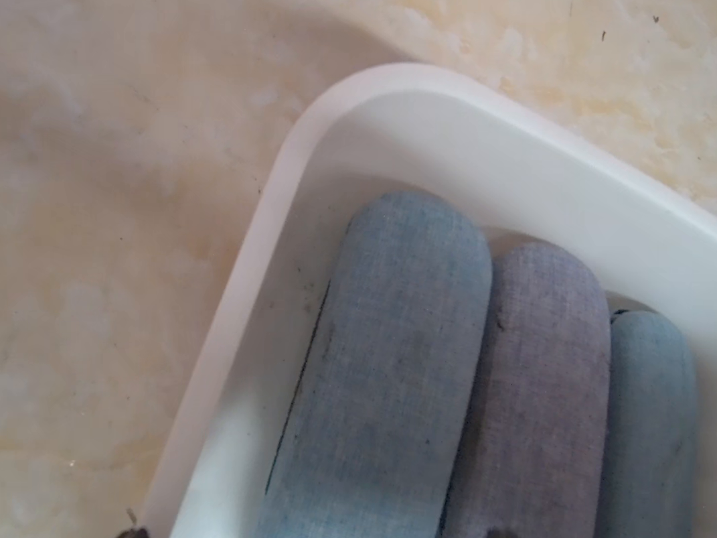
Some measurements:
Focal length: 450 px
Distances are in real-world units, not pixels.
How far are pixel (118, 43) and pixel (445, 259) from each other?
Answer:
0.153 m
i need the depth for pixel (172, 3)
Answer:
0.189 m
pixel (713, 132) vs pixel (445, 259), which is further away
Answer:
Pixel (713, 132)
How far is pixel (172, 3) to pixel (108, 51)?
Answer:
0.034 m
